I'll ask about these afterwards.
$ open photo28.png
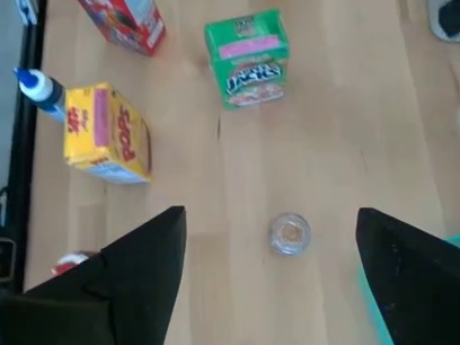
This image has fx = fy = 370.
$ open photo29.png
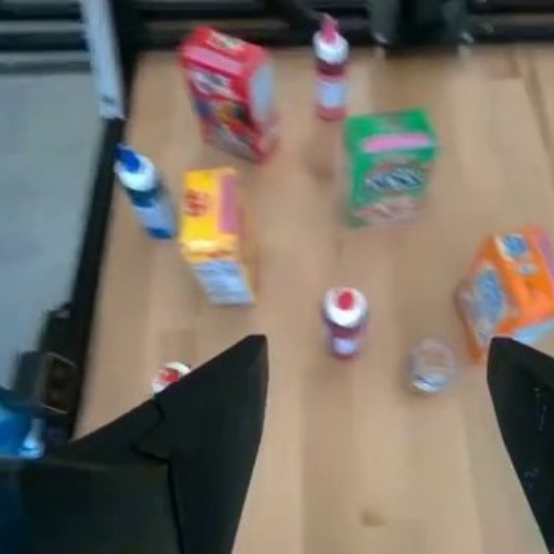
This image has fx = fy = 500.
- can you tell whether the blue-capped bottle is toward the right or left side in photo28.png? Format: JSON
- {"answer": "left"}
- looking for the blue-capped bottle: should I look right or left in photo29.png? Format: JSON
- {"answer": "left"}
